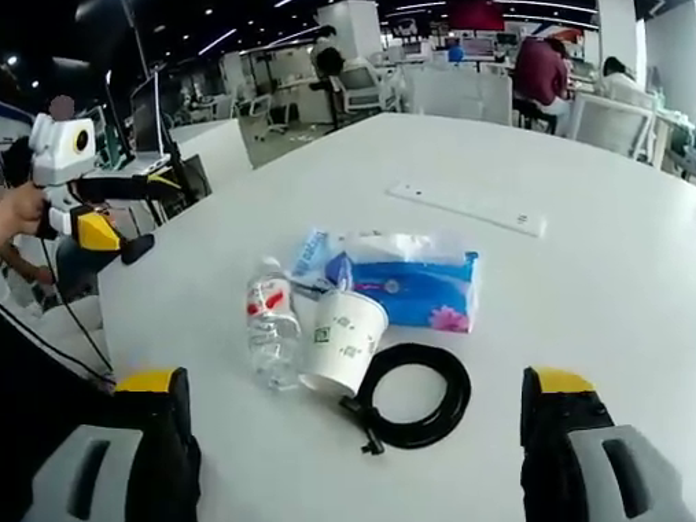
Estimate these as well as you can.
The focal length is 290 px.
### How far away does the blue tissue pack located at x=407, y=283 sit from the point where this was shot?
29.0 centimeters.

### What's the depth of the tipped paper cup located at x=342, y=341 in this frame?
24.6 centimeters.

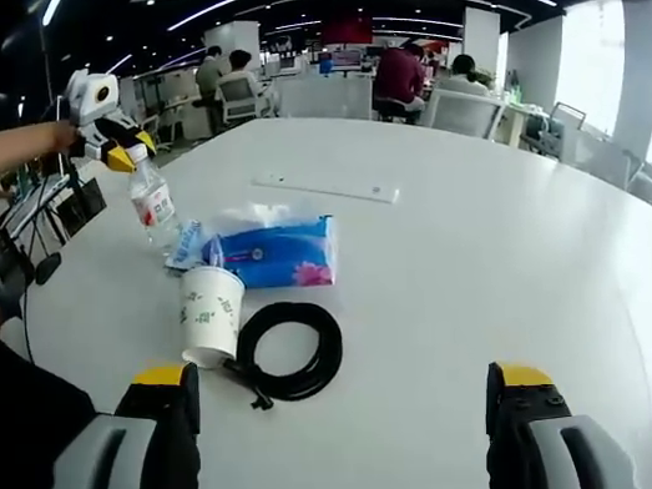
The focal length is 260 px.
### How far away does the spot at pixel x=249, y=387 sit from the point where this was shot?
22.3 centimeters.

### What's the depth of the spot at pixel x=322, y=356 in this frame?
24.2 centimeters.

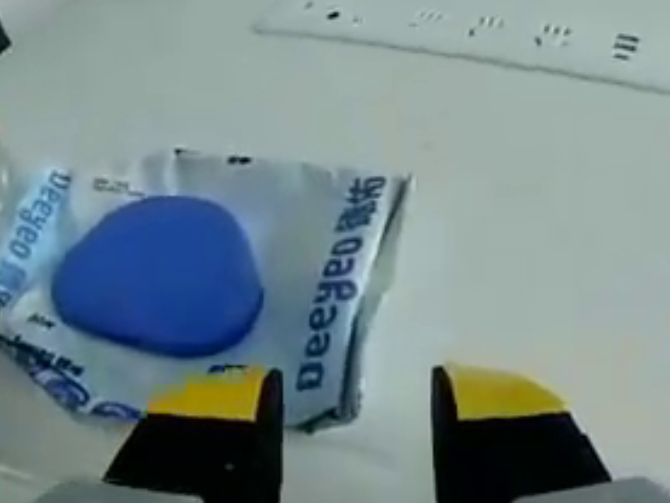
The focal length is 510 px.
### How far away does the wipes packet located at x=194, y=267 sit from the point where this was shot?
20.8 centimeters.

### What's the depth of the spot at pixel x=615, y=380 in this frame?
15.5 centimeters.

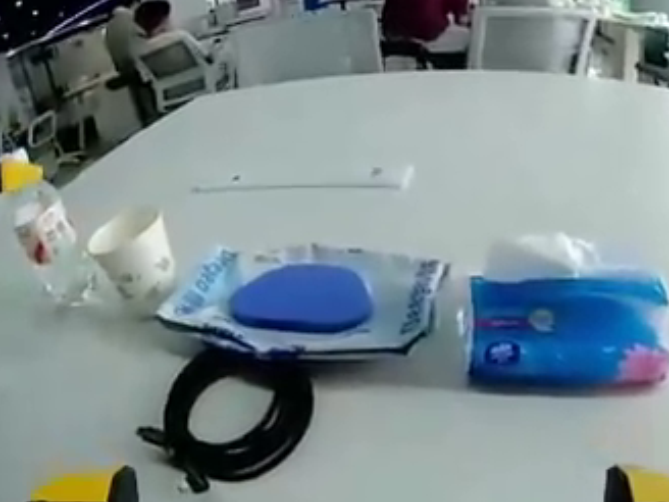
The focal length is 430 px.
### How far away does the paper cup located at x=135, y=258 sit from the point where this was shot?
34.7 centimeters.

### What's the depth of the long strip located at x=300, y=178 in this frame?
57.5 centimeters.

